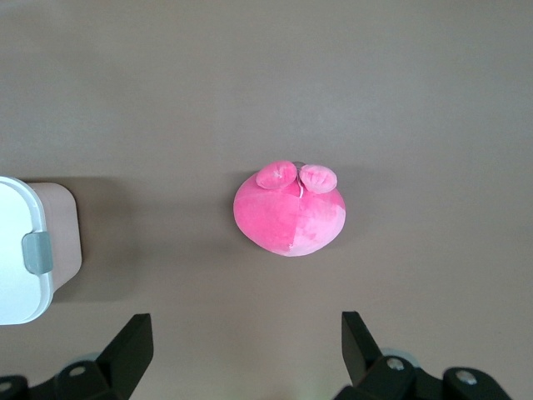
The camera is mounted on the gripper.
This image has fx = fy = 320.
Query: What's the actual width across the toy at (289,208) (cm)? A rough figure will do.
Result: 19 centimetres
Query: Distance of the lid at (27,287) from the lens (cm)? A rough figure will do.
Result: 49 centimetres
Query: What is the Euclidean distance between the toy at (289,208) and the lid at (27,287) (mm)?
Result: 423 millimetres
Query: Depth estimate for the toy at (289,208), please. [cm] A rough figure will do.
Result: 48 centimetres
